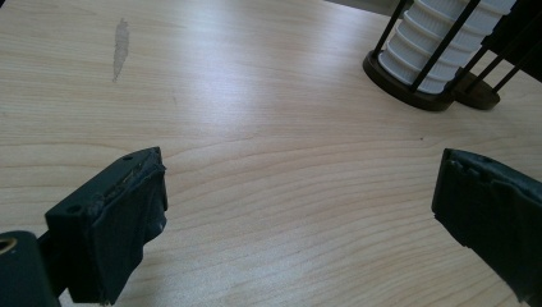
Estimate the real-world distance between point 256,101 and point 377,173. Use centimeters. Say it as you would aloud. Ten centimetres
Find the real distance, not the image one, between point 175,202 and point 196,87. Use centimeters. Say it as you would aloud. Ten centimetres
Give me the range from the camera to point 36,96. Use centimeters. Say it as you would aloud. Fifteen centimetres
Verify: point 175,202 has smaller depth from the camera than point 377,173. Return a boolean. True
